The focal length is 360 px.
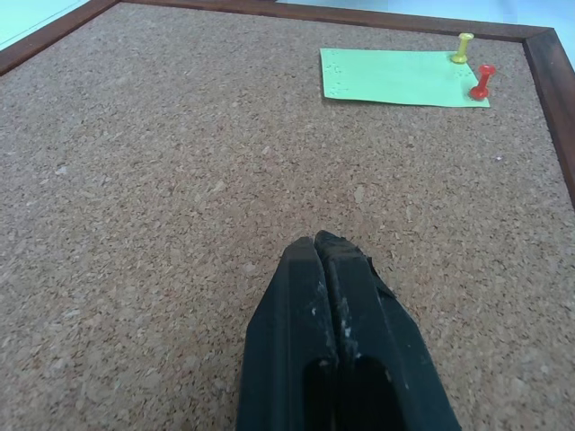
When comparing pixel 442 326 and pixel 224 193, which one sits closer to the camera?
pixel 442 326

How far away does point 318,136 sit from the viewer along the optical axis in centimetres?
14.4

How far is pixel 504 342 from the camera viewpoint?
90 mm

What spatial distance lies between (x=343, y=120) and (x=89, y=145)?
105 mm

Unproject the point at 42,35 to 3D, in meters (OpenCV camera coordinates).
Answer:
(-0.146, -0.109, 0.205)

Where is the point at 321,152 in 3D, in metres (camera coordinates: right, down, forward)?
(0.013, -0.026, 0.137)

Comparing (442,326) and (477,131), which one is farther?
(477,131)

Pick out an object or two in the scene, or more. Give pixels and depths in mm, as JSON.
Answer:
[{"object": "yellow pushpin", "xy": [463, 48], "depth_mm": 176}]

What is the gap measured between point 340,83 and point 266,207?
0.282 ft

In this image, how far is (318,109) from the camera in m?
0.156

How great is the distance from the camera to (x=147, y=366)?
86mm

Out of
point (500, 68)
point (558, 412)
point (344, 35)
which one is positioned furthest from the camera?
point (344, 35)

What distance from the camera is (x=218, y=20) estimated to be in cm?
22.1

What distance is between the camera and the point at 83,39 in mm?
206

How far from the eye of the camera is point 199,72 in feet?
0.584

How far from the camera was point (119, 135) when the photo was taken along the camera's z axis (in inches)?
5.72

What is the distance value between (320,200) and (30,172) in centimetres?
10.9

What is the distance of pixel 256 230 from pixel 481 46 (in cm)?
17.7
